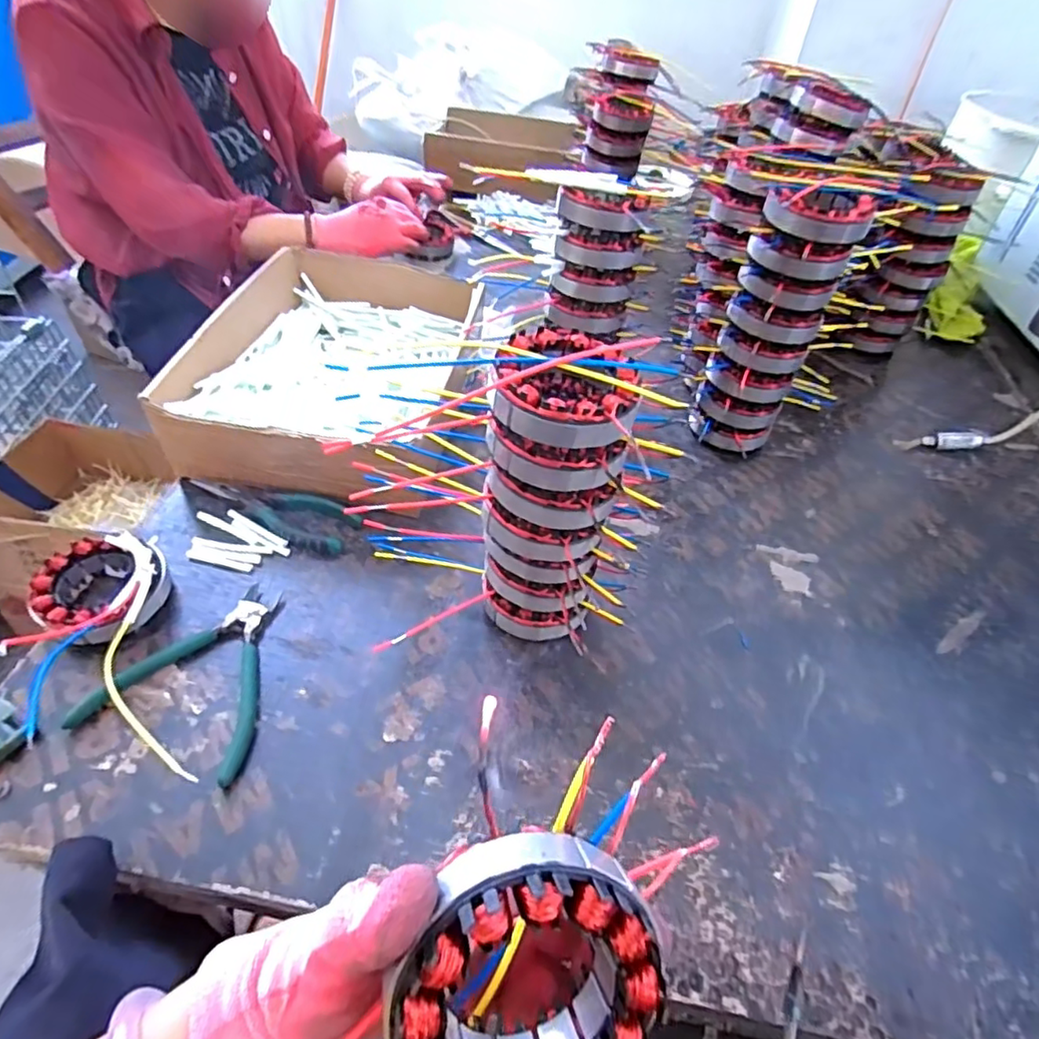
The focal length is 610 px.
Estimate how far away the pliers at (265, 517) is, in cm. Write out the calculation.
Opposite edges: (181, 481), (356, 528)
Physical span across the view ≈ 16.4 cm
Apparent span = √((356 − 181)² + (528 − 481)²) = 181 px
Distance = focal length × physical span ÷ apparent span = 610 × 16.4 ÷ 181 = 55.3 cm
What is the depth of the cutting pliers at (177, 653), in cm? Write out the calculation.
Opposite edges: (283, 603), (217, 778)
Physical span across the view ≈ 13.3 cm
Apparent span = √((283 − 217)² + (778 − 603)²) = 187 px
Distance = focal length × physical span ÷ apparent span = 610 × 13.3 ÷ 187 = 43.4 cm
